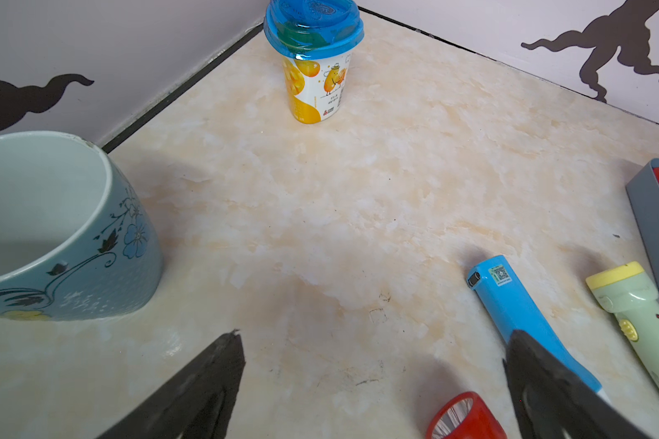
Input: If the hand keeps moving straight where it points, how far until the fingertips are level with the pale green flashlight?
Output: 0.085 meters
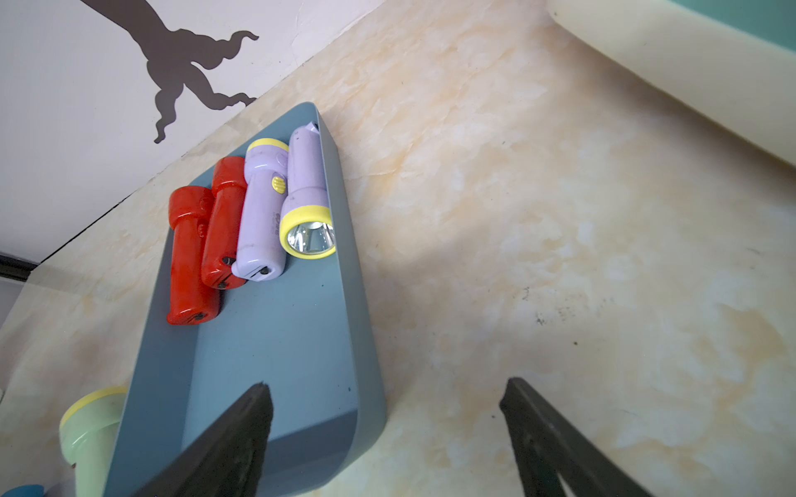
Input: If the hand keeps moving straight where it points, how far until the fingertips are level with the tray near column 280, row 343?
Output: 0.093 meters
